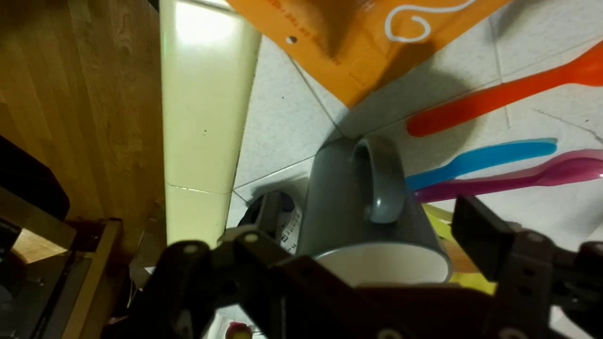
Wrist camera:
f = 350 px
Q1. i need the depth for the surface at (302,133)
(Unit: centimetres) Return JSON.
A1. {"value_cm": 25.3}

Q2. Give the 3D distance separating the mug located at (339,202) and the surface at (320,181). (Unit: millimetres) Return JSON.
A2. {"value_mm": 34}

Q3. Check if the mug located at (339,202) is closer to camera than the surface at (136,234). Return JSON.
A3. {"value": true}

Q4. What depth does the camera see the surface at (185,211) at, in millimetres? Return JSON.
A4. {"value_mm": 310}

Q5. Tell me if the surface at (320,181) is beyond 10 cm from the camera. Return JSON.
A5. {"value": true}

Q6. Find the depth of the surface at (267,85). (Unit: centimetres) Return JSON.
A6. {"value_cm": 22.1}

